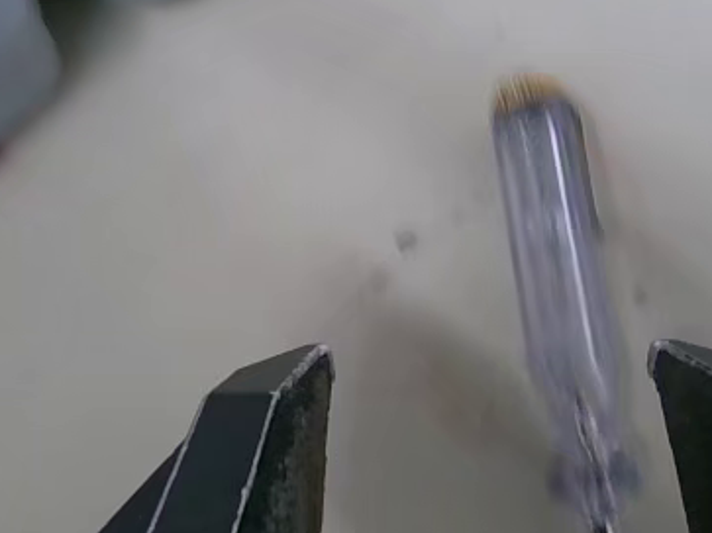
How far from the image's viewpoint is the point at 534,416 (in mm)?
110

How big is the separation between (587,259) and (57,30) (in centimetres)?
11.0

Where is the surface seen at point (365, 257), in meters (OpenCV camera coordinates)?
(0.002, -0.001, 0.127)

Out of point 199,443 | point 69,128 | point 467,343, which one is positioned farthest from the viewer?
point 69,128

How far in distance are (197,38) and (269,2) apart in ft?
0.051

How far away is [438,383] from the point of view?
115mm

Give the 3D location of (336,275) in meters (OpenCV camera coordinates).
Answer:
(-0.003, 0.002, 0.127)

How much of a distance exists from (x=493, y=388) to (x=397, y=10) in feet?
0.253

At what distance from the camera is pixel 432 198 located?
130mm

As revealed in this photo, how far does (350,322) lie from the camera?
122 millimetres

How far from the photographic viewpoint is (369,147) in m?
0.136

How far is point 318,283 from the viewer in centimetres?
12.6

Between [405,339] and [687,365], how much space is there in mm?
44

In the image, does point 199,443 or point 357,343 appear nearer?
point 199,443

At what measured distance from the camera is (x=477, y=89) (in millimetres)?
139

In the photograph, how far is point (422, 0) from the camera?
0.150 m

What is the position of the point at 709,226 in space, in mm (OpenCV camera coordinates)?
(58, -7, 121)

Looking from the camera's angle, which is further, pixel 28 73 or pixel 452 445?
pixel 28 73

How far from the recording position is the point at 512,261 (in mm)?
123

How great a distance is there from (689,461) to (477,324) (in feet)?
0.132

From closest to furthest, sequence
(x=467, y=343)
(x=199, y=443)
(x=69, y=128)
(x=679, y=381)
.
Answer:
(x=199, y=443) → (x=679, y=381) → (x=467, y=343) → (x=69, y=128)

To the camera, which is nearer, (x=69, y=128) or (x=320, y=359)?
(x=320, y=359)

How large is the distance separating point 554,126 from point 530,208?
16mm
